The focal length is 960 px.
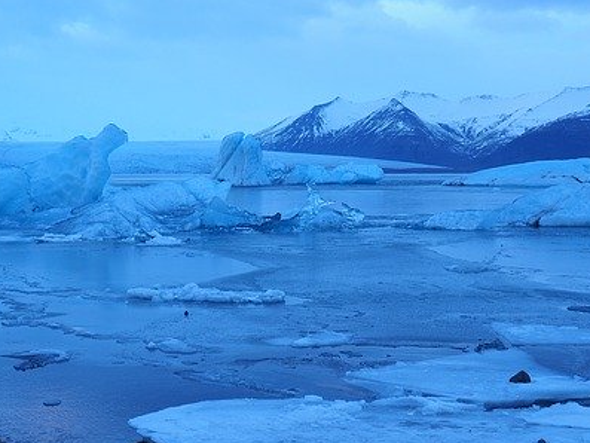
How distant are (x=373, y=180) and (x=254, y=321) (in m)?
41.0

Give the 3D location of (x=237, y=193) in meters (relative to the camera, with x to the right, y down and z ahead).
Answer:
(-2.22, -1.05, 36.74)

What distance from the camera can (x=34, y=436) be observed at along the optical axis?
5033 mm

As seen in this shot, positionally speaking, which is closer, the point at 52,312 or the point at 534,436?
the point at 534,436

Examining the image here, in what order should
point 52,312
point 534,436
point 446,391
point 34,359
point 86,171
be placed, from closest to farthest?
point 534,436 → point 446,391 → point 34,359 → point 52,312 → point 86,171

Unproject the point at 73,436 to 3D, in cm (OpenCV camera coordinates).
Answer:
(-116, 113, 506)

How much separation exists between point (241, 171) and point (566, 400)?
35.8 meters

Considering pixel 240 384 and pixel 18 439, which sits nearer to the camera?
pixel 18 439

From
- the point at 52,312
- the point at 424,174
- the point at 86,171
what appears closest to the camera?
the point at 52,312

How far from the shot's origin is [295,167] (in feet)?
157

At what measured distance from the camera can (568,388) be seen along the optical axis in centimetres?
593

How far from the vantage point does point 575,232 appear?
752 inches

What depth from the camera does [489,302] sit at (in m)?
9.86

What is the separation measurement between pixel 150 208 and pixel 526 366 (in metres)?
16.6

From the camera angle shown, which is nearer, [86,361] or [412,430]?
[412,430]

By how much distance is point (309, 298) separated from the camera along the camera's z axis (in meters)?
10.2

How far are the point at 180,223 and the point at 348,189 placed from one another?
74.4ft

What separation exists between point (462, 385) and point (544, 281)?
592 cm

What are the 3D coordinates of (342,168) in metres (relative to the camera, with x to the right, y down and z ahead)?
(2.31, -2.58, 47.11)

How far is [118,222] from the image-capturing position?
17.5 metres

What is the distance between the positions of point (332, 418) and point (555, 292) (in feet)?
20.8

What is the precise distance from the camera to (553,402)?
5.72 meters

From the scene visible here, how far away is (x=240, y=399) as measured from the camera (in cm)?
561
